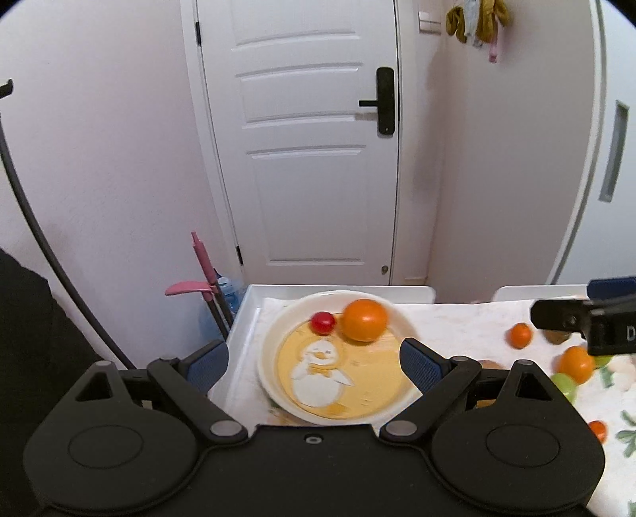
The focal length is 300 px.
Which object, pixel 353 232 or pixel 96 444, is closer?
pixel 96 444

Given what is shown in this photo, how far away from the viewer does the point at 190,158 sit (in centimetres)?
103.9

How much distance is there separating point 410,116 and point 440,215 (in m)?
0.443

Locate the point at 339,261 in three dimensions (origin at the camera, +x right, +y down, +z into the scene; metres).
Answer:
(0.122, -0.074, 1.439)

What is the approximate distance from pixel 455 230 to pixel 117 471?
114.9 cm

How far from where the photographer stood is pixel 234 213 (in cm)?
131.9

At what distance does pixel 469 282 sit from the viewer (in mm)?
892

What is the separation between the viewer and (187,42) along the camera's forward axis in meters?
0.818

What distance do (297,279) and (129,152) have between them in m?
1.036

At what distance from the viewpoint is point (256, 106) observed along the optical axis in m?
1.013

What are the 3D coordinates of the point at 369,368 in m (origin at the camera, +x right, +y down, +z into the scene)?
(0.067, 0.110, 0.341)

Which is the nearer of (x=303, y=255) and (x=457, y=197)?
(x=457, y=197)

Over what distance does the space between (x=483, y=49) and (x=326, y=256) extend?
44.03 inches

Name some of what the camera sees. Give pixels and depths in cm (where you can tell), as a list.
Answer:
- white tray (243, 314): 38.8 cm
- white plate (267, 350): 34.9 cm
- small red tomato (322, 323): 37.6 cm
- green fruit (565, 384)

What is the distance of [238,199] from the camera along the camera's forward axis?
1.273 meters

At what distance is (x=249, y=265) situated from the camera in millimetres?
1503

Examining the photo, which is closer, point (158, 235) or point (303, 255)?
point (158, 235)

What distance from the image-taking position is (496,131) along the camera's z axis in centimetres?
59.8
